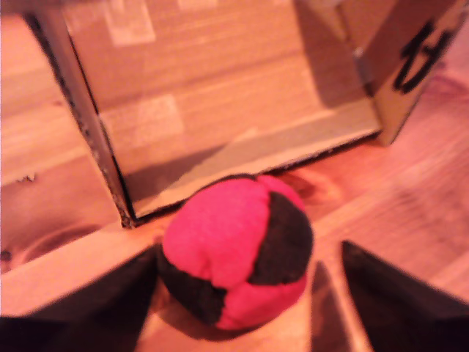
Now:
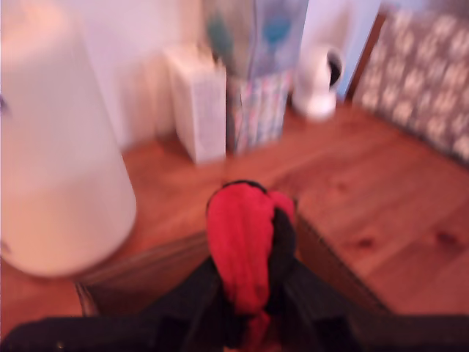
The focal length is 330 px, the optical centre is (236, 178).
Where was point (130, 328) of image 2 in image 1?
on the gripper
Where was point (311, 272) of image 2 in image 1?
on the gripper
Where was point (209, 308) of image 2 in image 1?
on the gripper
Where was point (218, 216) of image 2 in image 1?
moved
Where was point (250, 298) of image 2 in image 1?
moved
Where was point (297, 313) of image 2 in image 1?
on the gripper
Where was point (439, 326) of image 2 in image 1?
on the gripper
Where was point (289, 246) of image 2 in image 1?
on the gripper
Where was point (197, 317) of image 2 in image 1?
on the gripper
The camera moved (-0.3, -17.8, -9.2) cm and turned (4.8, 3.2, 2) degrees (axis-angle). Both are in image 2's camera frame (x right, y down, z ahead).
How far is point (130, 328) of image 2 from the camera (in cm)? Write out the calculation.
Same point in image 1: it moves with the camera, so can't triangulate
Depth ≈ 5.5 cm
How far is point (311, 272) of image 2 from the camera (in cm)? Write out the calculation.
Same point in image 1: it moves with the camera, so can't triangulate
Depth ≈ 10.0 cm
